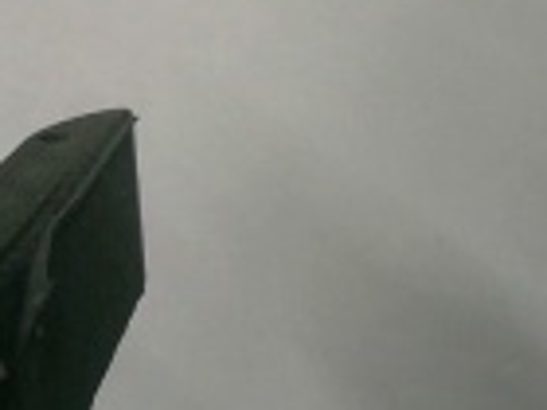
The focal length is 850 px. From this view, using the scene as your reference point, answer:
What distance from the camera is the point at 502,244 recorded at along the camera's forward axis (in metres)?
0.142

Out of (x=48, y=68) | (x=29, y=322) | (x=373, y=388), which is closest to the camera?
(x=29, y=322)

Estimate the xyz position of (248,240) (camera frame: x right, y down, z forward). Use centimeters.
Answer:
(-0.4, 0.6, 14.7)

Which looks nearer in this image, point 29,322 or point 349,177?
point 29,322

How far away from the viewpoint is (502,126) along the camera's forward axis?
15.0 centimetres

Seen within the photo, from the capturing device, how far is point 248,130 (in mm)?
154

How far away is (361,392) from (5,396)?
0.247 feet

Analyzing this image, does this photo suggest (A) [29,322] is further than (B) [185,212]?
No

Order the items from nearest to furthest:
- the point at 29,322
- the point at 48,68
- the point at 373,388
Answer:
1. the point at 29,322
2. the point at 373,388
3. the point at 48,68

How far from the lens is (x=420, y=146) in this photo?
15.0 centimetres

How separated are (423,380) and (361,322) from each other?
0.013 m

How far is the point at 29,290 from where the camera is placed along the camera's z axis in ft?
0.240

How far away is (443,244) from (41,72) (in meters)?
0.082

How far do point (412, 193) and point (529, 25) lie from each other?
1.64 inches

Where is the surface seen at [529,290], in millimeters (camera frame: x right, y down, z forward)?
(42, 14, 139)

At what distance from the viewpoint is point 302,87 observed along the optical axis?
0.156 m

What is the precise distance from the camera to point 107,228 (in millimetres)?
89

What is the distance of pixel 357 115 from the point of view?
153 millimetres

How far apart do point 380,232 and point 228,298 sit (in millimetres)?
28

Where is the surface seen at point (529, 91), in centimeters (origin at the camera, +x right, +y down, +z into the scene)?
(4.7, -2.1, 15.2)

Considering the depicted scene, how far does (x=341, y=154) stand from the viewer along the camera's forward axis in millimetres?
151
